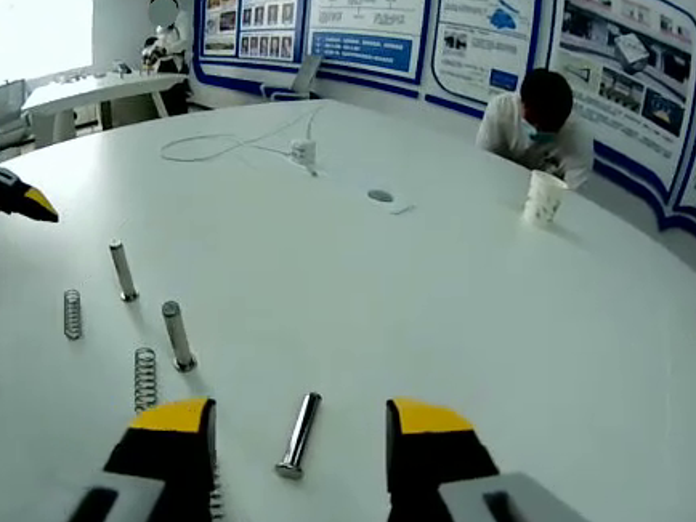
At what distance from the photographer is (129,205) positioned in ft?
1.245

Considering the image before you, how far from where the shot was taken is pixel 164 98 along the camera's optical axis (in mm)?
2191

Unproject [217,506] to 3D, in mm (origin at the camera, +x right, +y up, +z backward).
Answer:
(-66, -139, -140)

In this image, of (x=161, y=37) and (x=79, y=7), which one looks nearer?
(x=161, y=37)

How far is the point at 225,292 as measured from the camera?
284mm

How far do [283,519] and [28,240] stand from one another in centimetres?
42.1

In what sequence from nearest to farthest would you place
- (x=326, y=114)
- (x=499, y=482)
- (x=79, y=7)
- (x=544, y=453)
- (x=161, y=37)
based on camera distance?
(x=499, y=482), (x=544, y=453), (x=326, y=114), (x=161, y=37), (x=79, y=7)

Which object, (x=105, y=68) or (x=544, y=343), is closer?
(x=544, y=343)

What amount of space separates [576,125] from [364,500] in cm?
136.9

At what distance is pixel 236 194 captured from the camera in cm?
44.0

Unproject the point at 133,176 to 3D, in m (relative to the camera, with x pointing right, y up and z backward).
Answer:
(-0.342, 0.134, -0.452)

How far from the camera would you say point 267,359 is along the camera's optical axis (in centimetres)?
23.5

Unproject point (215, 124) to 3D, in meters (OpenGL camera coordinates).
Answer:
(-0.327, 0.346, -0.752)

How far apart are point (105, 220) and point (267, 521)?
38.5cm

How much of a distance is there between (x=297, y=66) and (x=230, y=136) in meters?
2.612

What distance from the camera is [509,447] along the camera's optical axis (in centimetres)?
19.6

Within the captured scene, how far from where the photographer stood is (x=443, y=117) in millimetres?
2095

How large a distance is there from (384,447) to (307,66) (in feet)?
9.552

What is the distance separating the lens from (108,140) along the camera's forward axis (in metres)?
0.597

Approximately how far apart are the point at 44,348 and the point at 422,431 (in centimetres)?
28.1

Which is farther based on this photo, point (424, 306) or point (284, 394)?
point (424, 306)

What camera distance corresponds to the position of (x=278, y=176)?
511mm

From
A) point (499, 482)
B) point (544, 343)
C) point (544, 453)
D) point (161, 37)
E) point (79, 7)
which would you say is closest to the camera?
point (499, 482)
